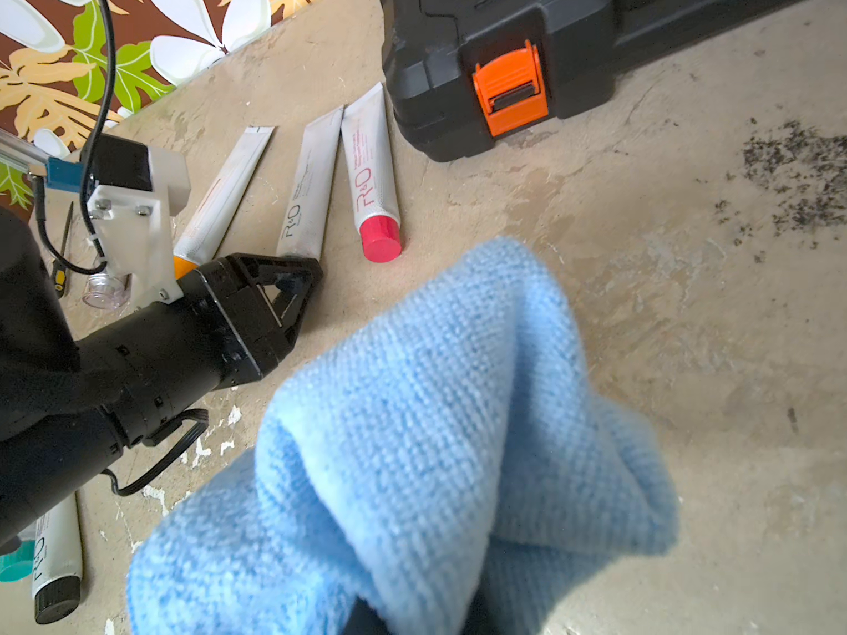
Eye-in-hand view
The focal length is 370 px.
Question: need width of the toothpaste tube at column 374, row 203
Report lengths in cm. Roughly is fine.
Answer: 3 centimeters

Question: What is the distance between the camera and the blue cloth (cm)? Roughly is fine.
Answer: 6 centimeters

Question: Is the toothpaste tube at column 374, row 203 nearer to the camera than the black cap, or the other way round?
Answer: the toothpaste tube

